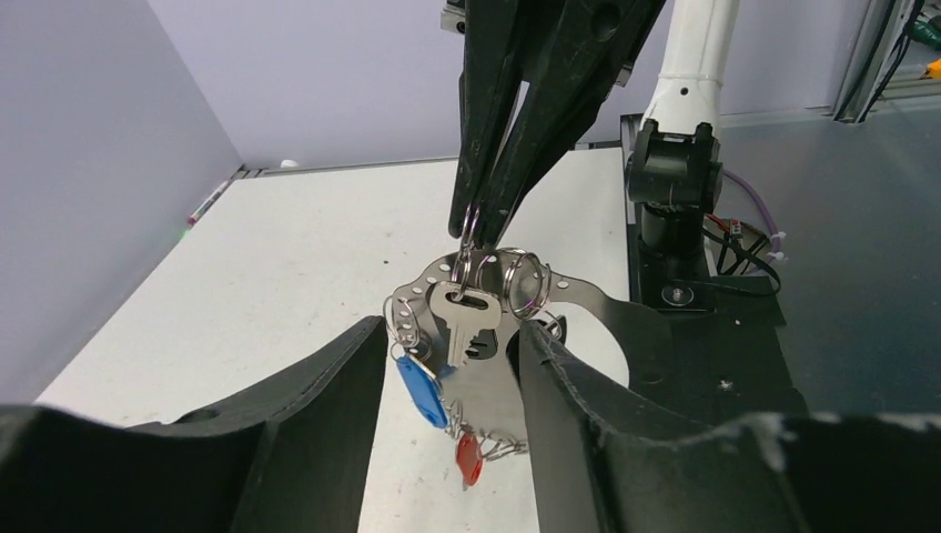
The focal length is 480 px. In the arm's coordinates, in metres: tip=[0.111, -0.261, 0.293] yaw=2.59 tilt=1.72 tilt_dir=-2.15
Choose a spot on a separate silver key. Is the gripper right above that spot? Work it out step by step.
Separate silver key: at (472, 315)
Spot straight below the gripper: (471, 386)
Offset right in the image ≈ 0.005 m
Offset up in the image ≈ 0.009 m
Image right, in the arm's axes = (cos(yaw), sin(yaw)) = (cos(2.59), sin(2.59)) = (-0.852, 0.524)
Image up, in the arm's axes = (-sin(yaw), cos(yaw)) = (-0.524, -0.852)
Move = offset right × image right + offset up × image up = 0.005 × (-0.852, 0.524) + 0.009 × (-0.524, -0.852) = (-0.009, -0.005) m
New position = tip + move = (0.111, -0.261) + (-0.009, -0.005) = (0.102, -0.266) m
Length of the move = √((-0.009)² + (-0.005)²) = 0.010 m
Lined up (within 0.02 m)? 0.010 < 0.02, so yes
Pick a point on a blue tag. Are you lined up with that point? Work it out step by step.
Blue tag: at (420, 383)
Spot straight below the gripper: (471, 386)
Offset right in the image ≈ -0.019 m
Offset up in the image ≈ 0.002 m
Image right, in the arm's axes = (cos(yaw), sin(yaw)) = (cos(2.59), sin(2.59)) = (-0.852, 0.524)
Image up, in the arm's axes = (-sin(yaw), cos(yaw)) = (-0.524, -0.852)
Move = offset right × image right + offset up × image up = -0.019 × (-0.852, 0.524) + 0.002 × (-0.524, -0.852) = (0.015, -0.012) m
New position = tip + move = (0.111, -0.261) + (0.015, -0.012) = (0.126, -0.273) m
Length of the move = √(0.015² + (-0.012)²) = 0.019 m
Lined up (within 0.02 m)? 0.019 < 0.02, so yes
